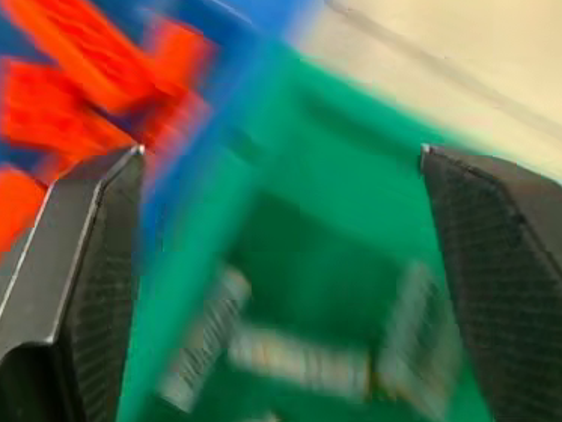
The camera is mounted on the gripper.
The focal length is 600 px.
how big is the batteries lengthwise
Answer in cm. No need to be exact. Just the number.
5
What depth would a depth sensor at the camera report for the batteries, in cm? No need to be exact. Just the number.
20
